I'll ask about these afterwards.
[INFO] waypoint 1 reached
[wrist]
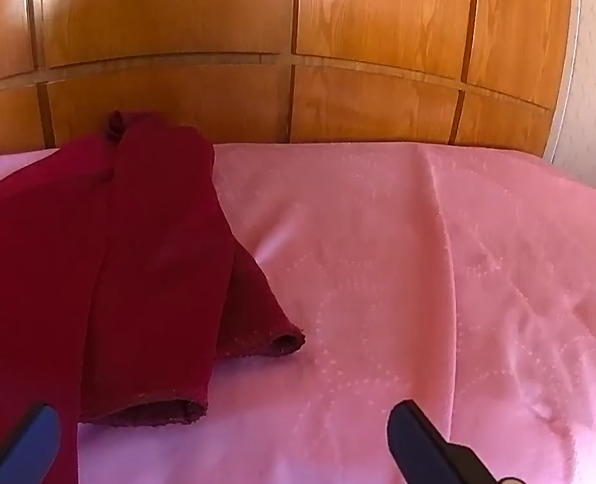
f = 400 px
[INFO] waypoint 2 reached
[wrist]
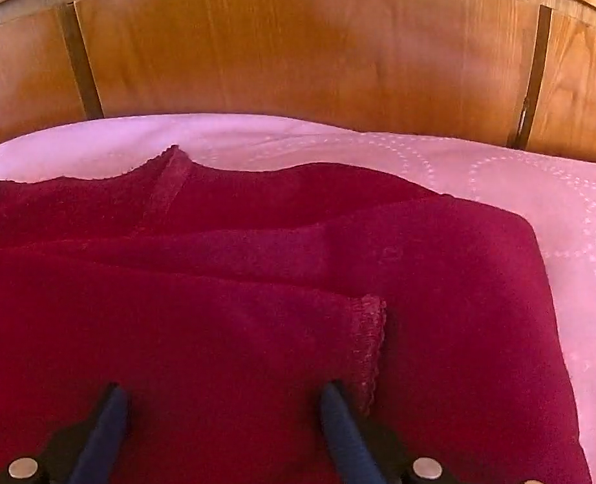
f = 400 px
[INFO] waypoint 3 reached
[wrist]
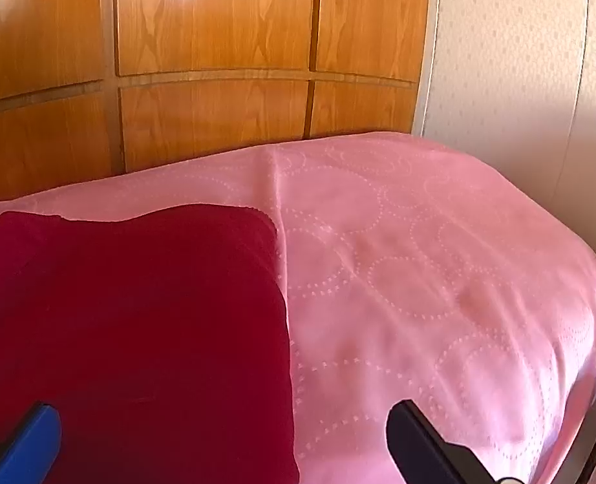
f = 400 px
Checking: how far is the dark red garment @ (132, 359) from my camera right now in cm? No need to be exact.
17
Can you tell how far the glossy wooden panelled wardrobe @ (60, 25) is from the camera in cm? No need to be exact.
43
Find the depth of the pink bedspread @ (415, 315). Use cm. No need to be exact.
35
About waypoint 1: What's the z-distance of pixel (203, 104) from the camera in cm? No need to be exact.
63
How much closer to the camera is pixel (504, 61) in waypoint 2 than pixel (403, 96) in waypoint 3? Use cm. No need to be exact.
62
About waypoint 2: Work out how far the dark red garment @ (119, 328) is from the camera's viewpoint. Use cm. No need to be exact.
11
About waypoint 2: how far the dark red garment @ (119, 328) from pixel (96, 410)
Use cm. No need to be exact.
3
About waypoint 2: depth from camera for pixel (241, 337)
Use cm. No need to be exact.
11
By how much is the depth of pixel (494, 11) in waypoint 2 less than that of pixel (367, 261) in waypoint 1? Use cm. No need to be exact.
12
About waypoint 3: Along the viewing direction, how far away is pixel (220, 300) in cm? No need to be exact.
23
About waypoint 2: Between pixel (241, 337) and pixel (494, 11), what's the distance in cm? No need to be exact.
32
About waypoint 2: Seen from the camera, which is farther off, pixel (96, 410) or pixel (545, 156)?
pixel (545, 156)
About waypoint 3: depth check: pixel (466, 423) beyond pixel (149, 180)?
no
